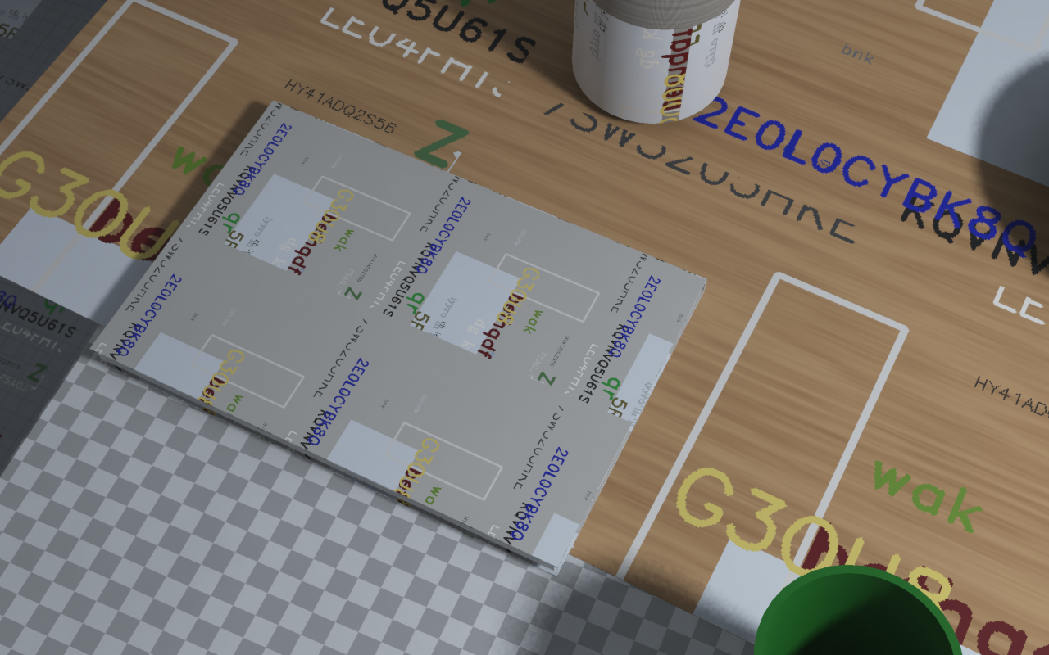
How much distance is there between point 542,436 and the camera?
0.630m

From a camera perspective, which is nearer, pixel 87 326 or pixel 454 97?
pixel 454 97

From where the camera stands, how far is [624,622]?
60.1 centimetres

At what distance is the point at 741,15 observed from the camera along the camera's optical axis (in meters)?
0.758

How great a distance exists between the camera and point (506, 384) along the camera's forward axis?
642 mm

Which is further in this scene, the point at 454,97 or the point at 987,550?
the point at 454,97

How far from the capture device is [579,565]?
61.3 centimetres

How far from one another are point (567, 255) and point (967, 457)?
0.187 m

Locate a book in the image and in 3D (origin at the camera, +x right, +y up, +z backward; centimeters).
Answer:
(407, 332), at (-4.9, -0.2, -65.4)

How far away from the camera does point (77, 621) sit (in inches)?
23.60

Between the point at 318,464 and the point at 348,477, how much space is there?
0.014 m

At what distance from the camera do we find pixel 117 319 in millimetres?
656

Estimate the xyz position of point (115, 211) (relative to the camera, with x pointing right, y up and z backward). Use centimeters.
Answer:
(-18.3, 5.2, -69.6)

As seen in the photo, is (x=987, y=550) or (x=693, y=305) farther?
(x=693, y=305)

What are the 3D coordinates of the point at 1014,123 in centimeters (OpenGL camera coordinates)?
(22.8, 9.5, -72.7)

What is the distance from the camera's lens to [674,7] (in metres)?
0.650

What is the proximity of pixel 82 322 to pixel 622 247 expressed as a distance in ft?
3.070

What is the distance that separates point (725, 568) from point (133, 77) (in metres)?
0.361
